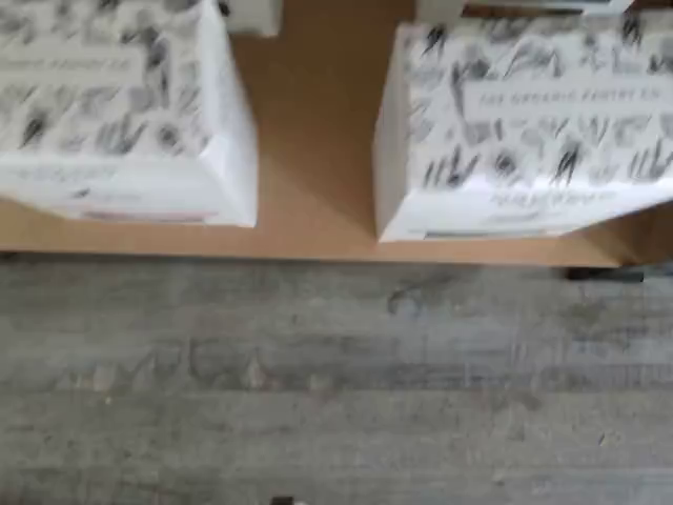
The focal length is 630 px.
pixel column 302, row 399 depth beyond pixel column 482, row 72:
0.239 metres
pixel column 597, row 401 depth beyond pixel column 462, row 79:
0.249 metres
spatial distance pixel column 462, row 79 to pixel column 597, row 401:
0.337 metres
pixel column 403, row 395 range from camera:
0.478 metres
pixel column 417, row 425 camera range:
0.475 metres
